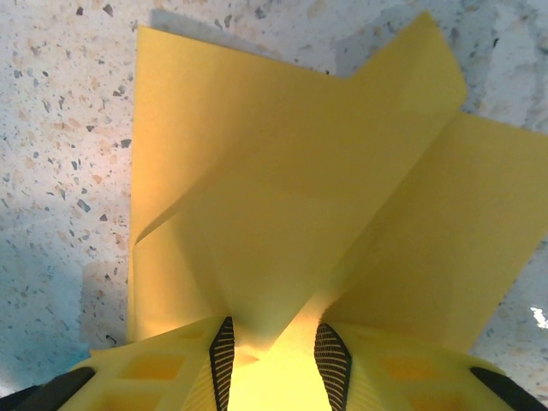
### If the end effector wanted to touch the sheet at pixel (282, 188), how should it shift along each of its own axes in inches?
0.0 in to the right, then 1.6 in up, then 0.2 in forward

